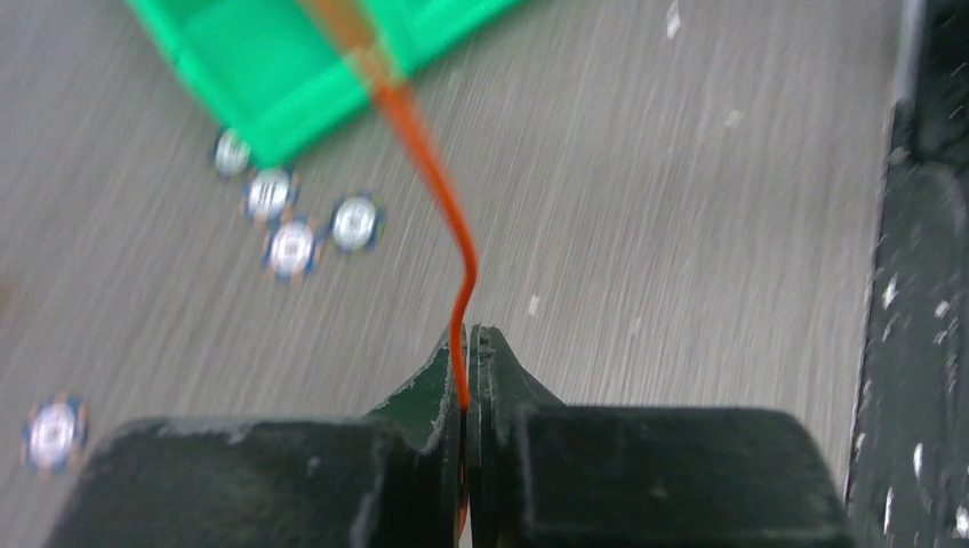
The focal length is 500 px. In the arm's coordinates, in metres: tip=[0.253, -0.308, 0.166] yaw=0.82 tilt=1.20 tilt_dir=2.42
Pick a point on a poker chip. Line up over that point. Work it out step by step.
Poker chip: at (55, 428)
Spot straight below the gripper: (501, 386)
Offset right in the picture: about -0.274 m
Offset up in the picture: about -0.023 m
Picture right, in the arm's axes = (cos(yaw), sin(yaw)) = (cos(0.82), sin(0.82)) = (0.682, 0.731)
Picture up, in the arm's axes = (-sin(yaw), cos(yaw)) = (-0.731, 0.682)
Move = offset right * picture right + offset up * picture up = -0.274 * (0.682, 0.731) + (-0.023) * (-0.731, 0.682) = (-0.170, -0.216) m
Target = tip + move = (0.253, -0.308) + (-0.170, -0.216) = (0.083, -0.524) m
Length of the move = sqrt((-0.170)^2 + (-0.216)^2) = 0.275 m
Lined up to begin with (within 0.02 m)? 0.275 >= 0.02, so no
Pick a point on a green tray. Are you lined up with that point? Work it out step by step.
Green tray: at (247, 51)
Spot straight below the gripper: (501, 386)
Offset right in the picture: about -0.186 m
Offset up in the picture: about 0.246 m
Picture right, in the arm's axes = (cos(yaw), sin(yaw)) = (cos(0.82), sin(0.82)) = (0.682, 0.731)
Picture up, in the arm's axes = (-sin(yaw), cos(yaw)) = (-0.731, 0.682)
Move = offset right * picture right + offset up * picture up = -0.186 * (0.682, 0.731) + 0.246 * (-0.731, 0.682) = (-0.307, 0.032) m
Target = tip + move = (0.253, -0.308) + (-0.307, 0.032) = (-0.054, -0.276) m
Length of the move = sqrt((-0.307)^2 + 0.032^2) = 0.309 m
Lined up (within 0.02 m)? 0.309 >= 0.02, so no
